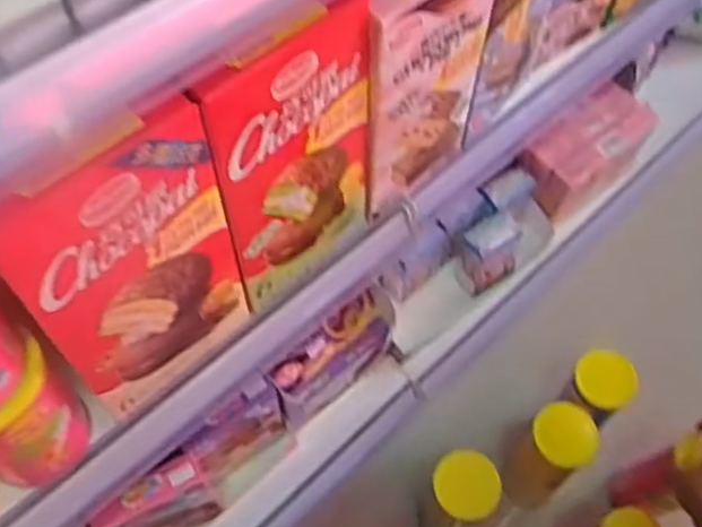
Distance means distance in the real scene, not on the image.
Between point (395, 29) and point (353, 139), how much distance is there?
3.58 inches

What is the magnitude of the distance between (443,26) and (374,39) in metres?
0.058

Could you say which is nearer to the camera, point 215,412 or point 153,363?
point 153,363

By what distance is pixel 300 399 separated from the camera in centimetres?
82.9

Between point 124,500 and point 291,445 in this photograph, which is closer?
point 124,500

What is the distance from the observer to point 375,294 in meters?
0.854

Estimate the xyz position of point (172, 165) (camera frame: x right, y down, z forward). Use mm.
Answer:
(-91, -50, 387)

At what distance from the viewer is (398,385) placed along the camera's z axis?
3.045ft

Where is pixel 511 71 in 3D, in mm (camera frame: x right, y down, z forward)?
(133, -159, 619)

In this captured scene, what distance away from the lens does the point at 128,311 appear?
0.445 m

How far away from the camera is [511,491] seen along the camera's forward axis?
100.6 cm

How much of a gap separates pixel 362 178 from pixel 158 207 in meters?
0.189

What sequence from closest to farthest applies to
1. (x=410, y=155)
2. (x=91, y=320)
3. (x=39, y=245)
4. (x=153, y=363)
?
(x=39, y=245)
(x=91, y=320)
(x=153, y=363)
(x=410, y=155)

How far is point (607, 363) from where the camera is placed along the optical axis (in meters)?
0.928

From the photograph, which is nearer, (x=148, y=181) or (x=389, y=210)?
(x=148, y=181)

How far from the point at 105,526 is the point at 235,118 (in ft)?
1.521

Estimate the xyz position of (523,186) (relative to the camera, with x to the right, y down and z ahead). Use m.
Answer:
(0.216, -0.098, 0.944)

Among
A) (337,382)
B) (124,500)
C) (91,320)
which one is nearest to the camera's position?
(91,320)

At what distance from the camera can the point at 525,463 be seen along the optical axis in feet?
3.216

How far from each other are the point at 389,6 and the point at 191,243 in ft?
0.583

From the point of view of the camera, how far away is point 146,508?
0.712 m

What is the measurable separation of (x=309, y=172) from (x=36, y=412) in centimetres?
21.6

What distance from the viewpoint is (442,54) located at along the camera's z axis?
0.488m
